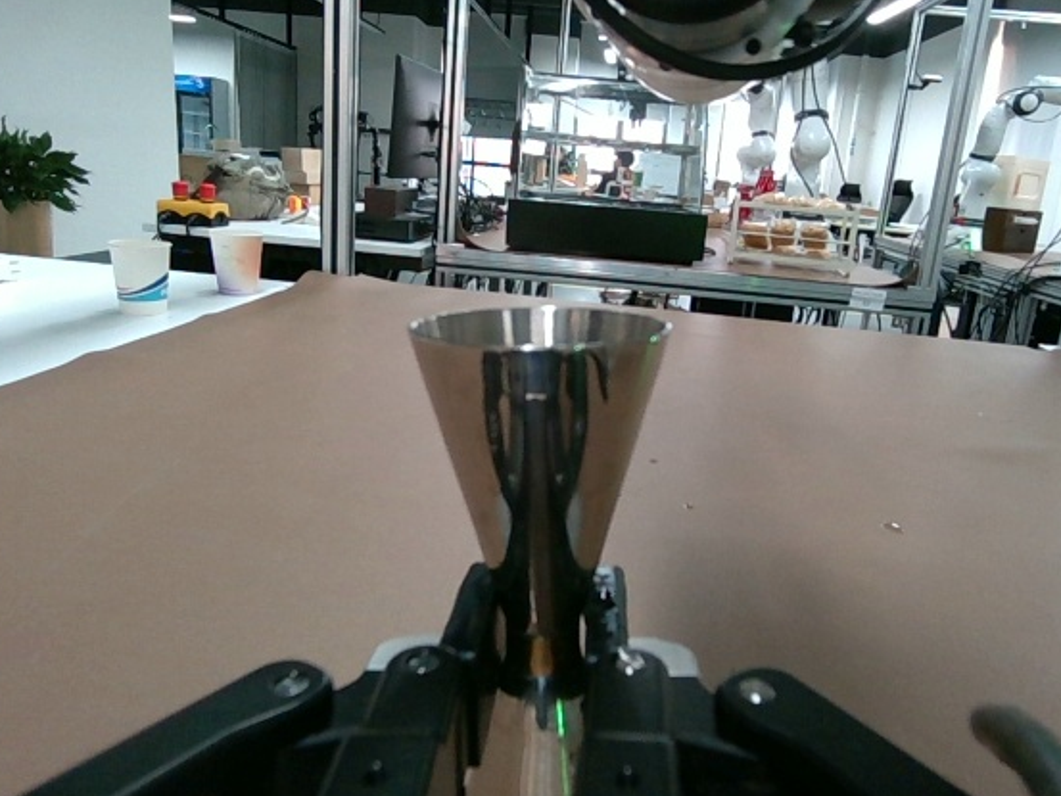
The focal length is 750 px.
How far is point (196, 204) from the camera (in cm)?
179.0
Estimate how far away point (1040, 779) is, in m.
0.278
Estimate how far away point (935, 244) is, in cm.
176.1
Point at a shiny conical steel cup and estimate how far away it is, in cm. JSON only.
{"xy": [540, 392], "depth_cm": 11.3}
